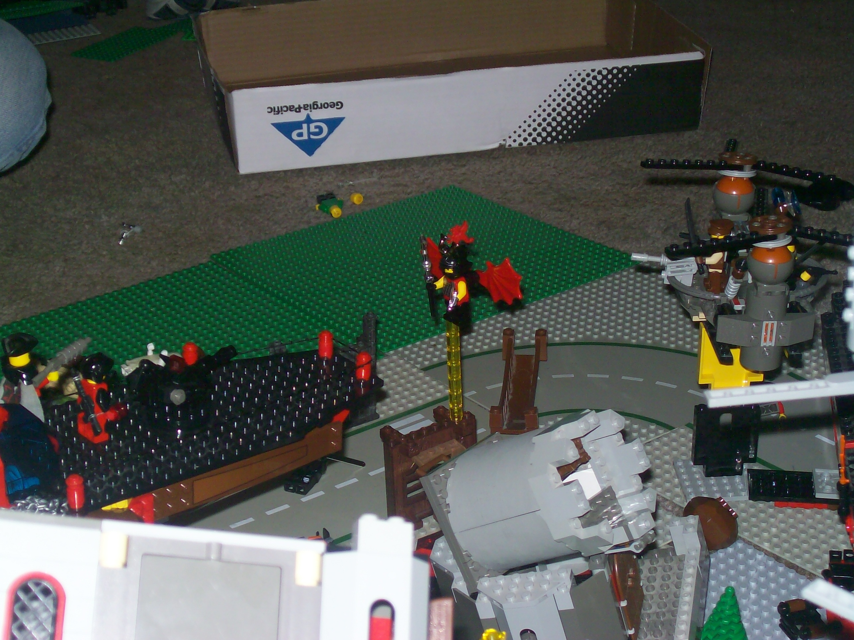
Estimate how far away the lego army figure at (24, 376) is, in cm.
84.2
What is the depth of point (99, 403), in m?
0.825
